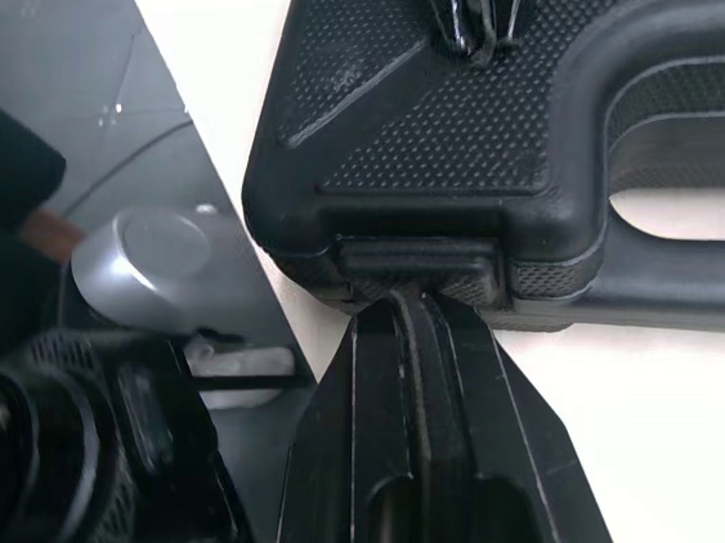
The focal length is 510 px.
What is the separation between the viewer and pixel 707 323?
87 mm

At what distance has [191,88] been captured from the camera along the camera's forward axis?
17.8 centimetres

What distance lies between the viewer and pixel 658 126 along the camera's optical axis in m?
0.093

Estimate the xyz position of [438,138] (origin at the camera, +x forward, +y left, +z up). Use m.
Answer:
(0.083, -0.013, 0.022)

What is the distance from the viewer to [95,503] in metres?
0.182

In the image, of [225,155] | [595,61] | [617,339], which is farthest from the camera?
[225,155]

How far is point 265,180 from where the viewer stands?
9.2 cm

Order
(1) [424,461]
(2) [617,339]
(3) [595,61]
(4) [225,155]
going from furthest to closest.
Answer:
(4) [225,155], (2) [617,339], (3) [595,61], (1) [424,461]

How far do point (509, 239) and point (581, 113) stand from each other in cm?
2.3

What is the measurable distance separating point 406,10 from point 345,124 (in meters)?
0.028

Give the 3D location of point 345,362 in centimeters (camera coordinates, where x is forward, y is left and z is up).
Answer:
(7.2, 0.2, -1.3)

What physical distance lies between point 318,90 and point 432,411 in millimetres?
65

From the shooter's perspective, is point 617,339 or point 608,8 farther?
point 617,339

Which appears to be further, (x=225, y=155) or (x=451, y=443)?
(x=225, y=155)

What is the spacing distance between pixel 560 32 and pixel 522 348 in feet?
0.211

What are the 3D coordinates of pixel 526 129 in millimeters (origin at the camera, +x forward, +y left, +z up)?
(78, -26, 23)

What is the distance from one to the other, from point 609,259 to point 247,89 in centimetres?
13.1

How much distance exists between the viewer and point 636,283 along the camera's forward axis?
0.086 m

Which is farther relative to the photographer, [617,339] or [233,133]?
[233,133]

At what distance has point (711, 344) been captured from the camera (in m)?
0.100

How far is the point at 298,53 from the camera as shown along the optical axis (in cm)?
10.3

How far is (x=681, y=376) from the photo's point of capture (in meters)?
0.100

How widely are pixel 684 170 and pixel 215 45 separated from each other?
15.9 cm
